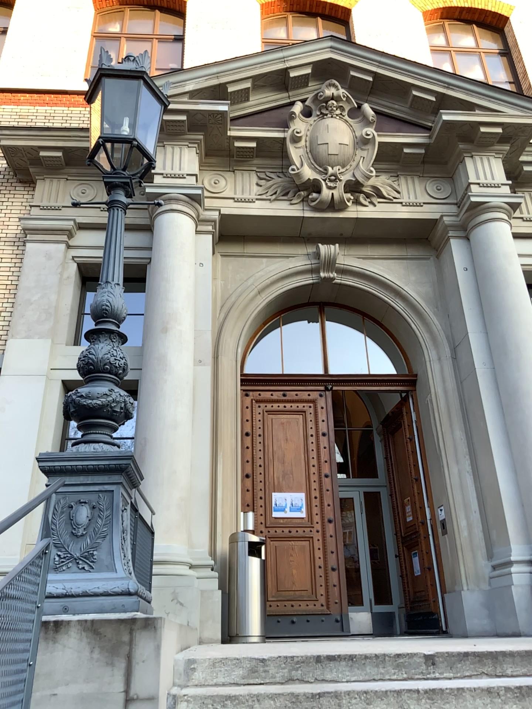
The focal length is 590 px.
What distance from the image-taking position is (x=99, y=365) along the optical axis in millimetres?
3324

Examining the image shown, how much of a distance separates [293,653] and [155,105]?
3.91 meters

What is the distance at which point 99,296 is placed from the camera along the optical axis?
3.50 metres

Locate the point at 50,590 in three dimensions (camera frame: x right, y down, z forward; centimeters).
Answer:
(-84, 95, 231)

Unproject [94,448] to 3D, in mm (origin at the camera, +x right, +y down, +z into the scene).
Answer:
(-871, 519, 3004)

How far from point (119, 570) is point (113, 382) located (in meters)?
1.02

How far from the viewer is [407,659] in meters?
3.02

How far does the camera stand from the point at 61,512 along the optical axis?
2.66 m

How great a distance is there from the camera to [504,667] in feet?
9.85

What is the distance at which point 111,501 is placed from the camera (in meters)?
2.93

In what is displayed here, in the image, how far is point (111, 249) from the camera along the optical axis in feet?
12.2

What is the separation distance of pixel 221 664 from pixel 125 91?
3.72 meters

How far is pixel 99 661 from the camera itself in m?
2.38

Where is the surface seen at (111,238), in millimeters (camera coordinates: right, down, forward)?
(-976, -691, 3729)

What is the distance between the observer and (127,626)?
2463 millimetres
